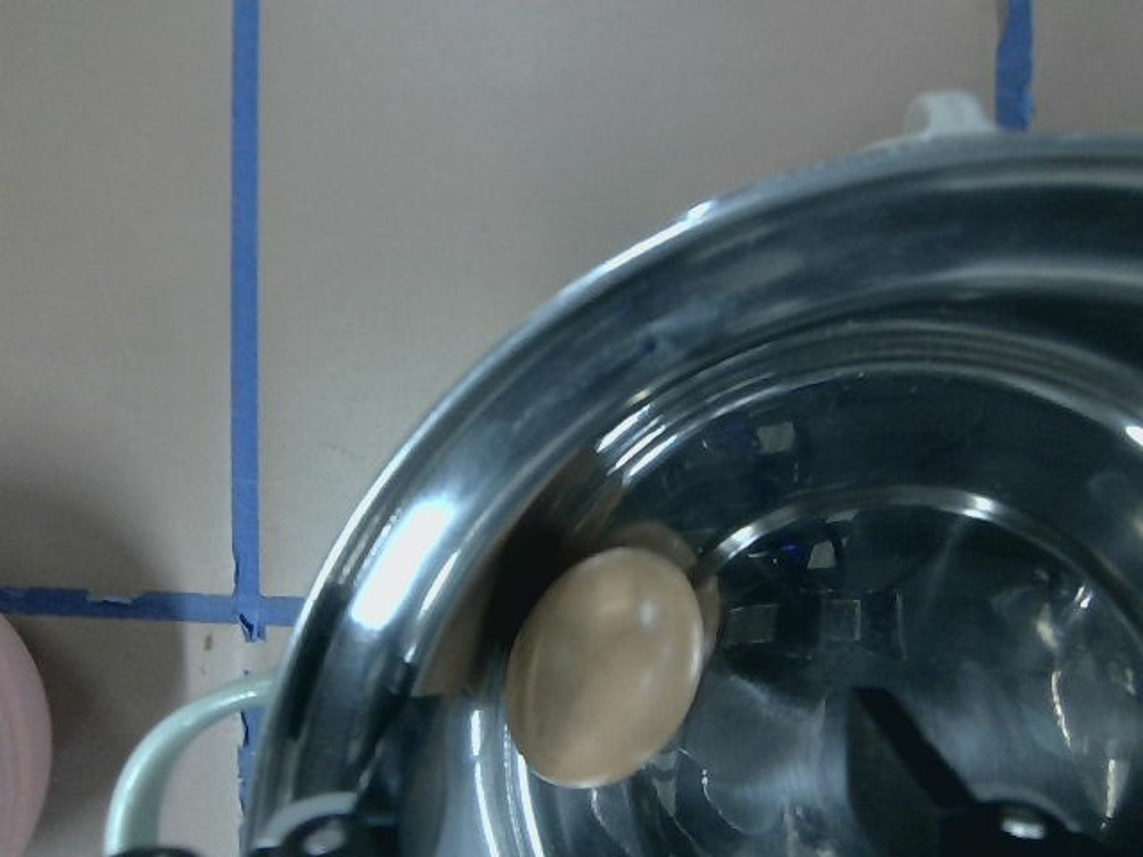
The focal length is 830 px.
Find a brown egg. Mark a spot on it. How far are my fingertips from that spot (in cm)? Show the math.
Where the fingertips would meet: pixel (640, 727), depth ≈ 16.0 cm
Brown egg: pixel (604, 665), depth ≈ 18.9 cm
Ahead = object depth - fingertip depth = 18.9 - 16.0 = 2.9 cm
Right of the fingertips ≈ -0.6 cm
Down from the fingertips ≈ -0.4 cm
Total distance = √(ahead² + right² + down²) = √(2.9² + (-0.6)² + (-0.4)²) = 3.0 cm
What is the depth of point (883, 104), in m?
0.254
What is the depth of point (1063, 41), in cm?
24.5
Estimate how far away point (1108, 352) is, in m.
0.158
